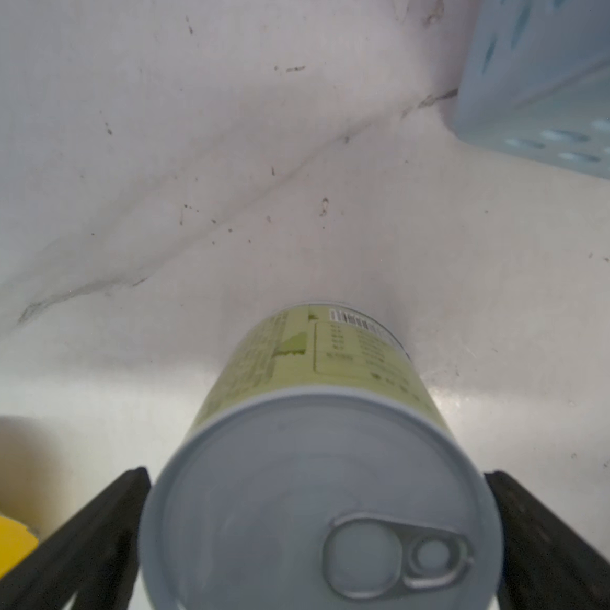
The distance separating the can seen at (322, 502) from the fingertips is 3 centimetres.
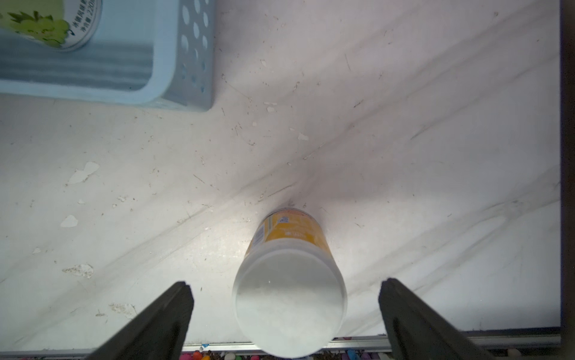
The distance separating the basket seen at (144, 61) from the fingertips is 20 centimetres.
